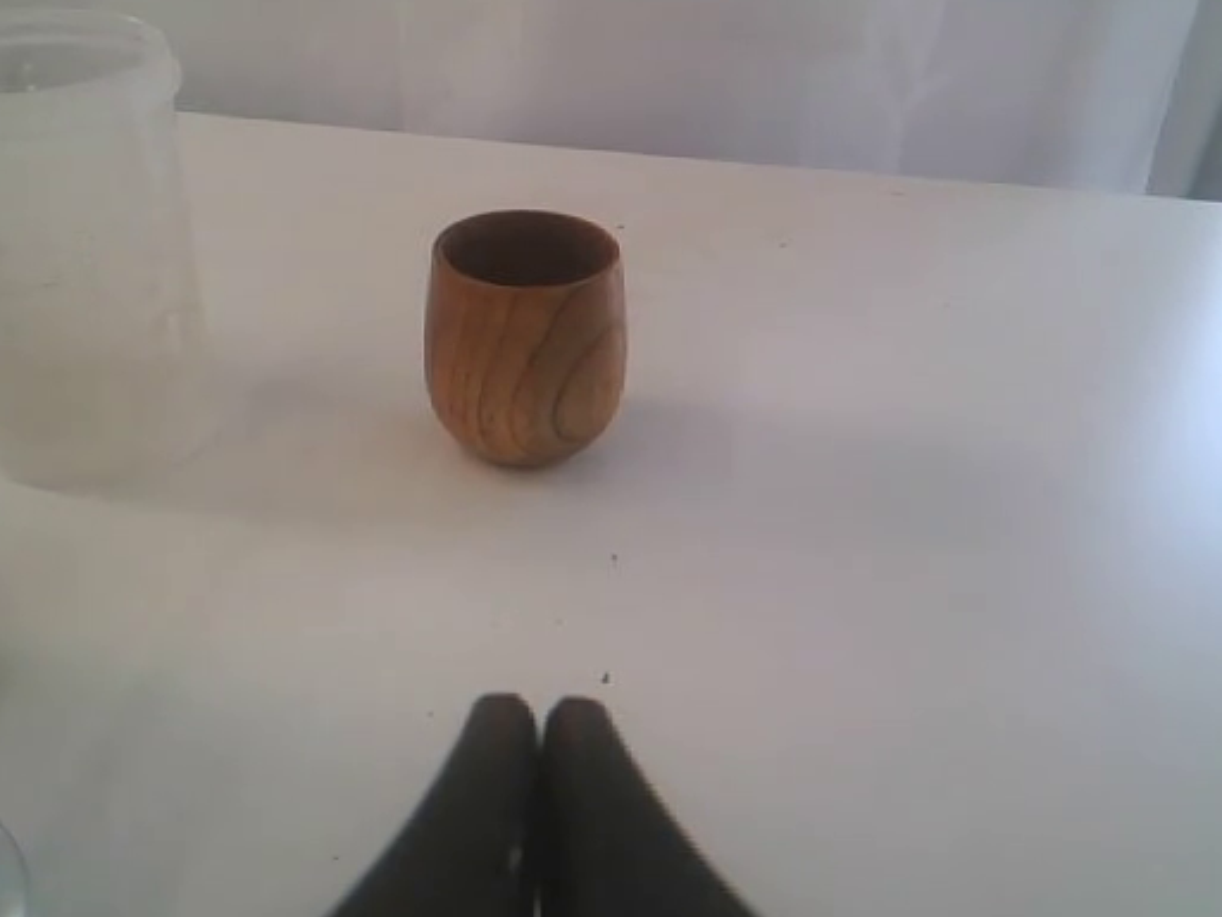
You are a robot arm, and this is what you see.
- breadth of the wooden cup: 2.9 inches
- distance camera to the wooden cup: 15.6 inches
